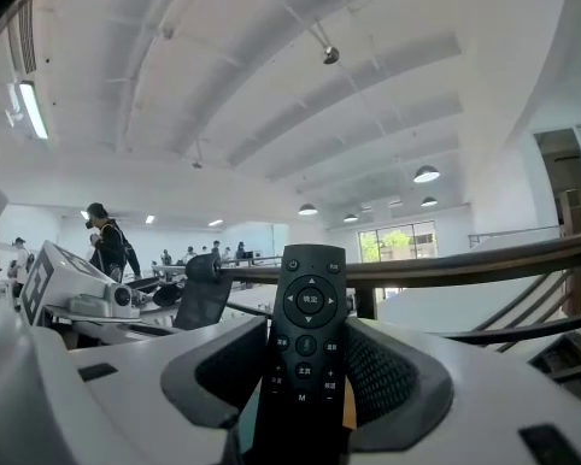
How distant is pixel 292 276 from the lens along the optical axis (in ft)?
0.35

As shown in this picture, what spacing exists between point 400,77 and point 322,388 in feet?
11.89

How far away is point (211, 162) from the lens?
422.9cm

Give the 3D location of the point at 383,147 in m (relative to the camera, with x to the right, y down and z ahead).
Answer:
(2.174, -2.014, 3.748)

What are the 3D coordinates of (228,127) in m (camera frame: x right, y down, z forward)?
(-1.255, -2.077, 3.267)

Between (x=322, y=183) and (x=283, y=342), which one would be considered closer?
(x=283, y=342)

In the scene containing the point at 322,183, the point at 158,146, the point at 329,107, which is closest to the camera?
the point at 329,107

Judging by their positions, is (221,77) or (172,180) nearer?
(221,77)

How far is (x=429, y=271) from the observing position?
39.9 cm

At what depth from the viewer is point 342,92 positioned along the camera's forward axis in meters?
2.59

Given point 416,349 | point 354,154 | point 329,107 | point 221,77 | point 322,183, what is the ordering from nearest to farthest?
point 416,349
point 221,77
point 329,107
point 354,154
point 322,183

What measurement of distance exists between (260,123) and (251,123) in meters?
0.20

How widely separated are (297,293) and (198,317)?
106.4cm

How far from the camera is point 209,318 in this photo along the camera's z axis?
877 mm

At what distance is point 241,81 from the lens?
7.185 ft

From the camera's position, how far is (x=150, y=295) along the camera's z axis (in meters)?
1.31

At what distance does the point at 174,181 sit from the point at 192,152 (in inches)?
29.65

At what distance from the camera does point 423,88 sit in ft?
7.09

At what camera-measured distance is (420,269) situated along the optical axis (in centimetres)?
41.8

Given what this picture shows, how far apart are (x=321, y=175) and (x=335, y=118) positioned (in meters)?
2.04

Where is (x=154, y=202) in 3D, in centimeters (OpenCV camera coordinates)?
(-285.0, -60.7, 338.7)

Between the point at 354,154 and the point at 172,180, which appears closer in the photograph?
the point at 172,180

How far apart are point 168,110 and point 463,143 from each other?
6.04m
